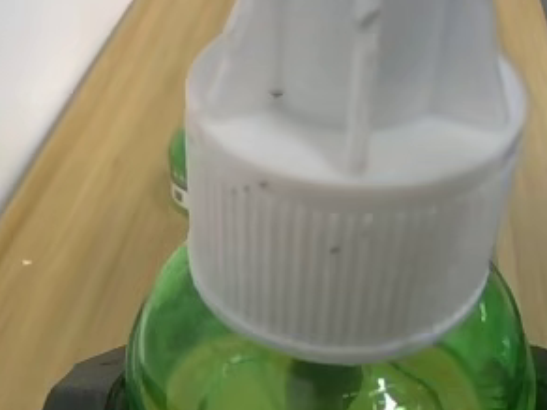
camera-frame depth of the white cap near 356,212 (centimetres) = 5.4
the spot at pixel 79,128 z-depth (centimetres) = 44.7
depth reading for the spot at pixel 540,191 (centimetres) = 41.4
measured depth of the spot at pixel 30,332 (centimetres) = 32.0
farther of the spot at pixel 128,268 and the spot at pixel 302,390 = spot at pixel 128,268
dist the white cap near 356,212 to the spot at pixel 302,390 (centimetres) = 1.8
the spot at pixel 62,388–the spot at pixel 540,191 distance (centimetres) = 38.1
